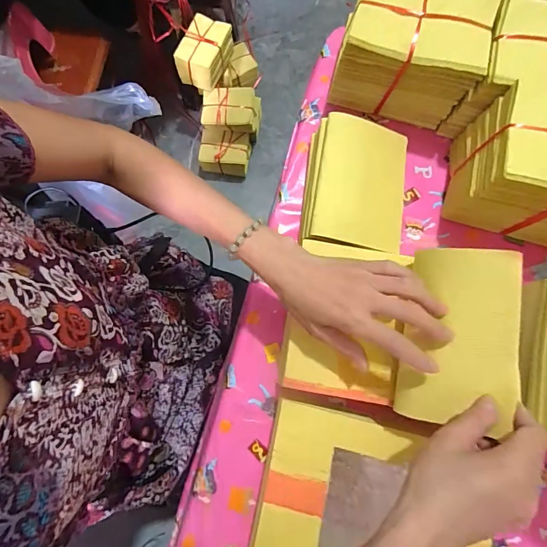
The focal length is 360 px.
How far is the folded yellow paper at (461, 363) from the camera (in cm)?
33.1
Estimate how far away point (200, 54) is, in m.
1.08
